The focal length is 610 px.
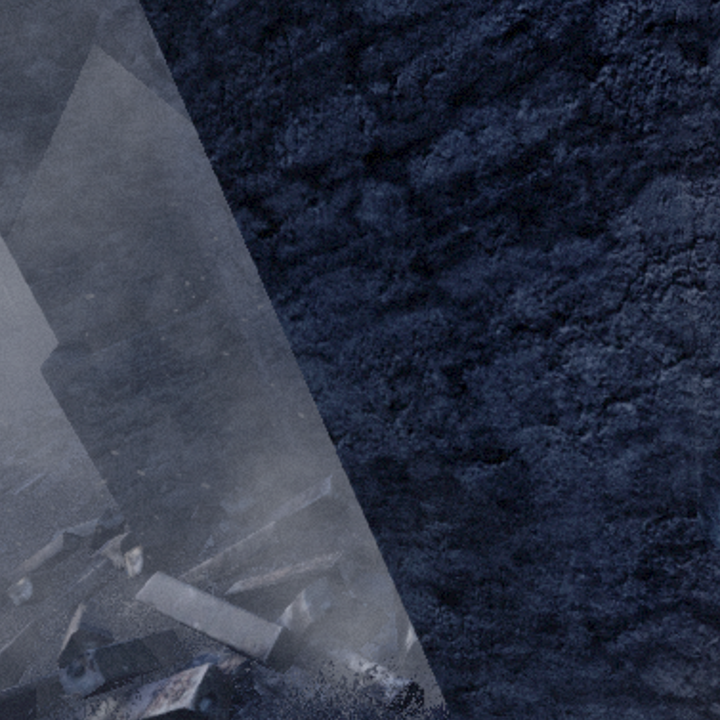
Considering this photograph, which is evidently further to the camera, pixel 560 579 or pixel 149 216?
pixel 149 216

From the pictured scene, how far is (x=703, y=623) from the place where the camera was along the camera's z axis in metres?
1.77

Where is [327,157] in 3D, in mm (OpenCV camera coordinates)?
(-81, -566, 1718)

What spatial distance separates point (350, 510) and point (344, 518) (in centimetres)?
11

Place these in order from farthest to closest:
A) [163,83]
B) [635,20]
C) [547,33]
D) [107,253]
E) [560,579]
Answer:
[107,253], [163,83], [560,579], [547,33], [635,20]

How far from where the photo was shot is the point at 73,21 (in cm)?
482

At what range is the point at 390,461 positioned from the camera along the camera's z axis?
2.02 m

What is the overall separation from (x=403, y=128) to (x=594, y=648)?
1746 mm

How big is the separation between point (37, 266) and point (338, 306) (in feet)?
13.1

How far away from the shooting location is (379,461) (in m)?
2.04

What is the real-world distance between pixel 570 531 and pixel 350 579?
9.04 feet

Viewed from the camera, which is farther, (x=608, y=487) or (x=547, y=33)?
(x=608, y=487)

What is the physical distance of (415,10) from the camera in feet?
4.84

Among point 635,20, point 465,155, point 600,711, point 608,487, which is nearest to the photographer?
point 635,20

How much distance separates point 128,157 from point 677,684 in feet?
16.4

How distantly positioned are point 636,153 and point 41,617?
606 centimetres

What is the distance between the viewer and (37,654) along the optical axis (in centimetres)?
545

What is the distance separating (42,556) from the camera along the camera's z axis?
20.9ft

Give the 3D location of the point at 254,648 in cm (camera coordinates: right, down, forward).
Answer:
(-61, 175, 389)

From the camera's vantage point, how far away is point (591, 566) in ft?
6.10

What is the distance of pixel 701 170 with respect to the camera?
1.33 m

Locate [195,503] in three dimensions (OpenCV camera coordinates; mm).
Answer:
(-1375, 1232, 5587)

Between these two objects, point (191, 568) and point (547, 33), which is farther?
point (191, 568)
